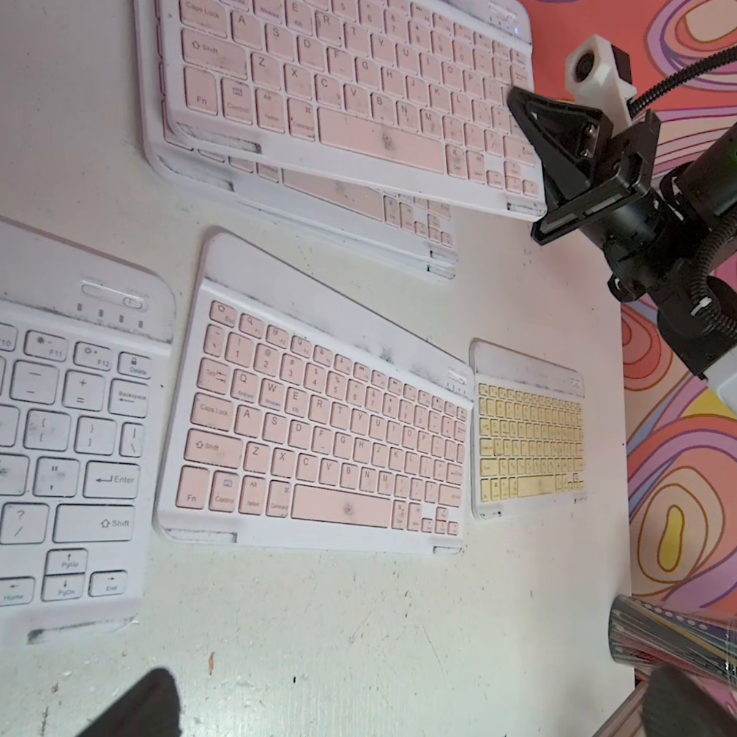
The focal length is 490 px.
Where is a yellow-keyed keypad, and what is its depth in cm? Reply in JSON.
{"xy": [528, 424], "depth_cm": 50.0}
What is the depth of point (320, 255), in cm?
31.1
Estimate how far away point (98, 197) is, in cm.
21.8
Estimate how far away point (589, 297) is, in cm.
66.3
